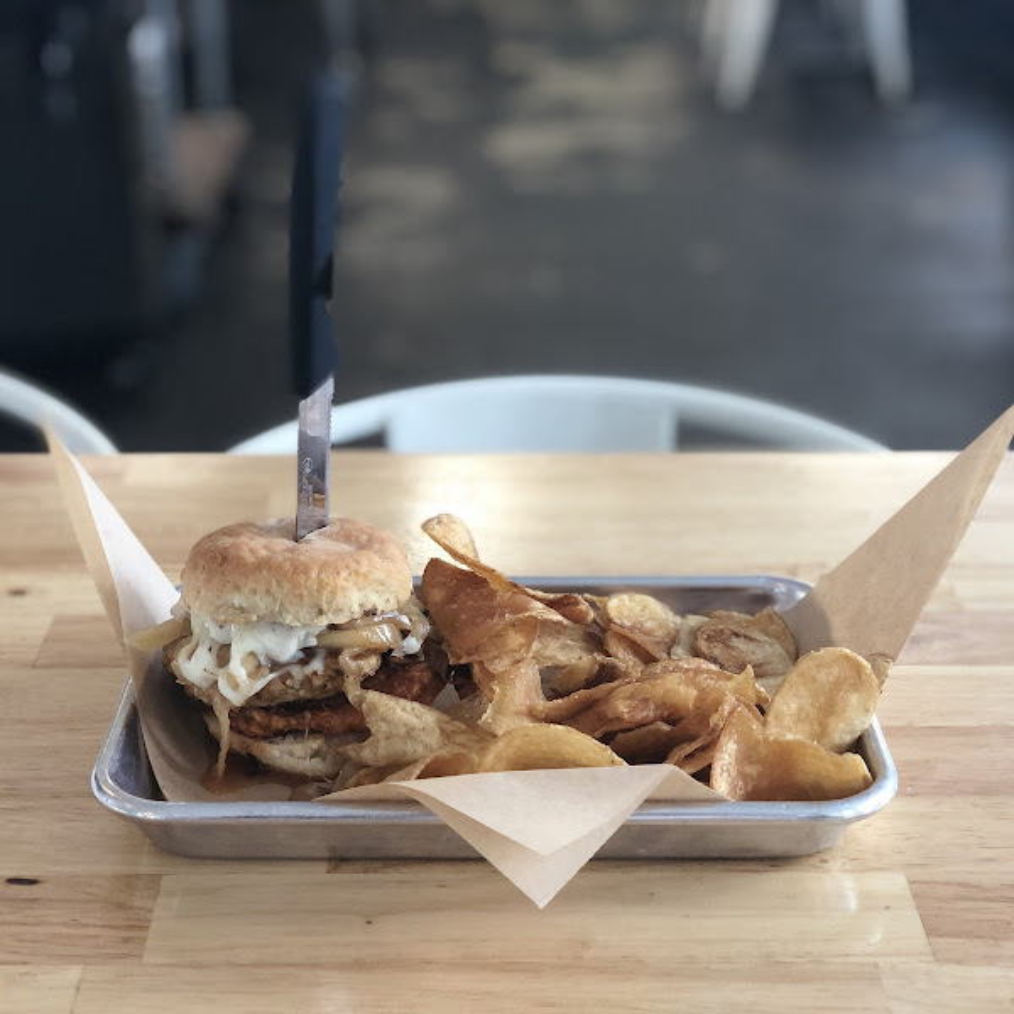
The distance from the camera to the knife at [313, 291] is 86cm.
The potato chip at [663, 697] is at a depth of 89cm.
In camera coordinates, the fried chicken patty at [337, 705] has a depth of 93cm.
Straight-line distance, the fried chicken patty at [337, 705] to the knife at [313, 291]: 18cm.
